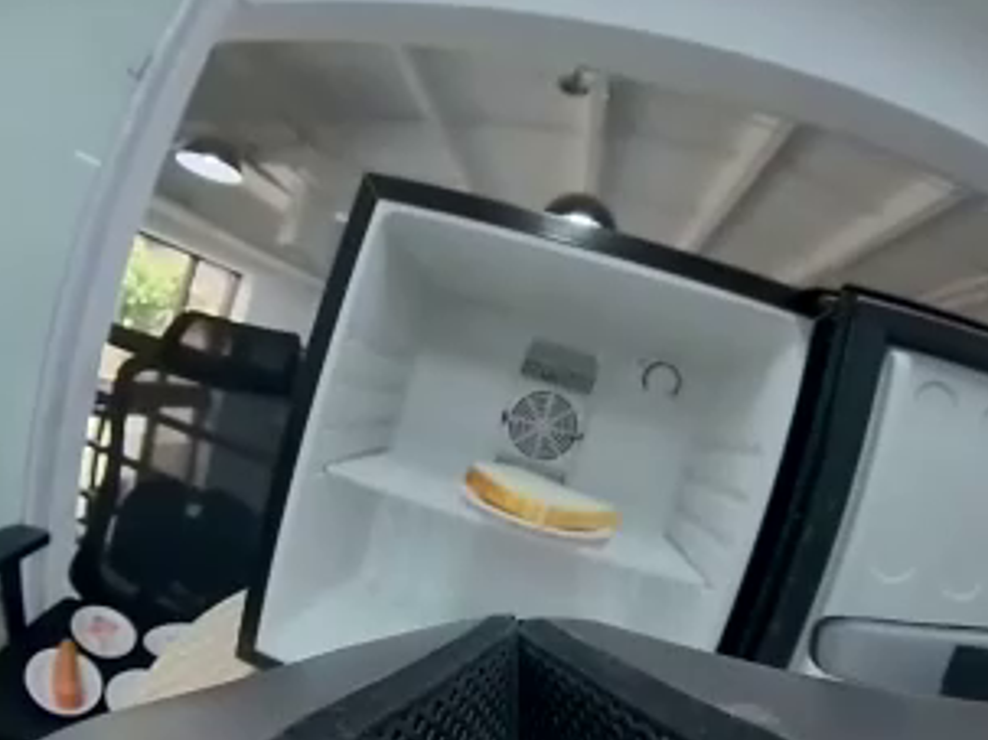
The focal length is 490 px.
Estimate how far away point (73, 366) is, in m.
1.12
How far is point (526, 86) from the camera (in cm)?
278.9
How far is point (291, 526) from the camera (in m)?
0.39
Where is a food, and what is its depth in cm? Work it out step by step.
Location: (516, 493)
Opposite edges: (464, 473), (610, 531)
Size in the image = √((610 − 464)² + (531 − 473)²) = 157 px
Actual size ≈ 14.6 cm
Depth = focal length × actual size ÷ size in the image = 490 × 14.6 ÷ 157 = 45.6 cm
